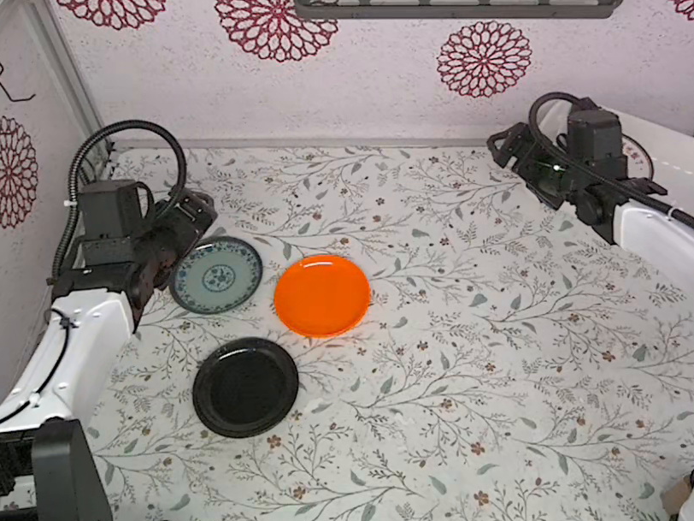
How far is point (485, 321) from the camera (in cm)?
99.8
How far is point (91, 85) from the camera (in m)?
1.177
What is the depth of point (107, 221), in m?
0.666
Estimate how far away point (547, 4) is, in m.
0.959
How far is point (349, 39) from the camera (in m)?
1.128
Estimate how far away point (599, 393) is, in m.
0.920
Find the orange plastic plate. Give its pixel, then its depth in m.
(319, 296), 1.029 m
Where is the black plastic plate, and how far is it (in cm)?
(245, 387), 90.6 cm
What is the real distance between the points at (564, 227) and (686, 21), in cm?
41.0
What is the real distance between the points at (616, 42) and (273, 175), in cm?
66.7
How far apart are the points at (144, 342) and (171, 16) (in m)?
0.536
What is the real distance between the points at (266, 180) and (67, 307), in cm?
62.7
